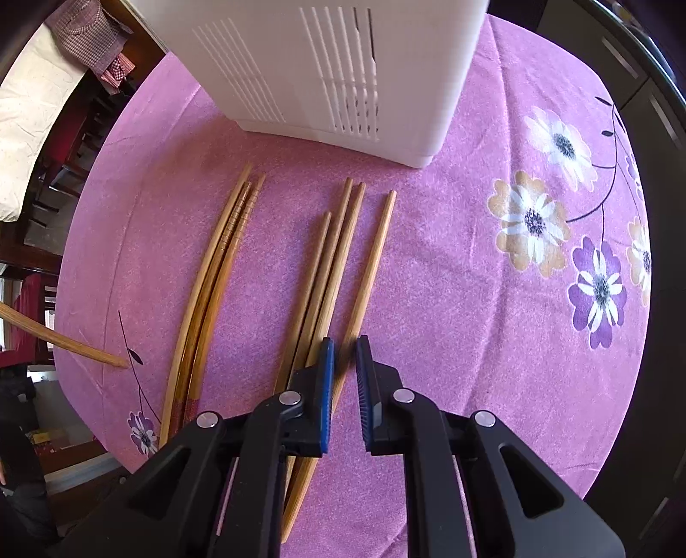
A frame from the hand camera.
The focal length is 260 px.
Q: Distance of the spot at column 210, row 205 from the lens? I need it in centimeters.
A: Roughly 15 centimetres from the viewpoint.
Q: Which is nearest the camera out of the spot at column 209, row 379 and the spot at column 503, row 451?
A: That would be the spot at column 503, row 451.
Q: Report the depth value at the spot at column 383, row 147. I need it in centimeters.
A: 12 centimetres.
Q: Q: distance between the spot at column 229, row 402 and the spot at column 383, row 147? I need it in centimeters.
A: Roughly 17 centimetres.
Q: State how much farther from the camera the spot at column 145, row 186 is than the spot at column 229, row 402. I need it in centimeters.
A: I'd say 3 centimetres.
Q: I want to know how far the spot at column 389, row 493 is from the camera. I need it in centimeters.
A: About 12 centimetres.
